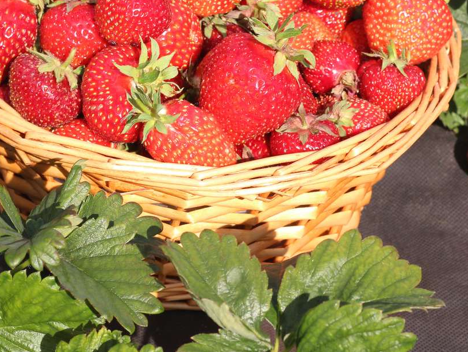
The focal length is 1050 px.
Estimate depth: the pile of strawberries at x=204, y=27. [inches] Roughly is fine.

About 21 inches

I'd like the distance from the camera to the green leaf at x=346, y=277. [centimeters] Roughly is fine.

About 40 centimeters

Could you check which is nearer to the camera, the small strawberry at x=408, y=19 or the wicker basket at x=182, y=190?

The wicker basket

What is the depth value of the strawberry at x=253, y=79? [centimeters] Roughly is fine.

About 46 centimeters

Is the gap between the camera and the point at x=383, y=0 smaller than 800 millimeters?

Yes

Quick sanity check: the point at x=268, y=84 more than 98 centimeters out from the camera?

No

